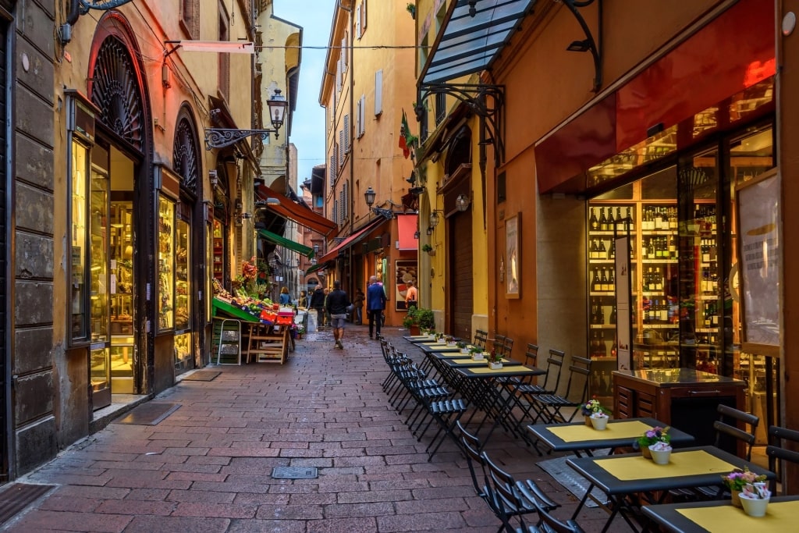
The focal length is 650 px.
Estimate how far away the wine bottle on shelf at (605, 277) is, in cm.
800.8
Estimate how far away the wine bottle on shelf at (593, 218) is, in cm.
810.2
